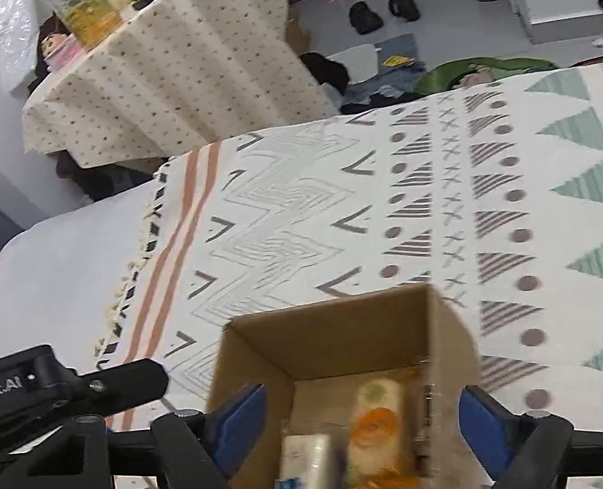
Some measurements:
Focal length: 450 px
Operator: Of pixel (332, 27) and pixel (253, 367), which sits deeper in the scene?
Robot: pixel (332, 27)
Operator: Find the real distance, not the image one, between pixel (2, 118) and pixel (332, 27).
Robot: 151.2 cm
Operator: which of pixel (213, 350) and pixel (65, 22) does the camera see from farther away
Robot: pixel (65, 22)
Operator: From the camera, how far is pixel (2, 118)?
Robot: 130.8 cm
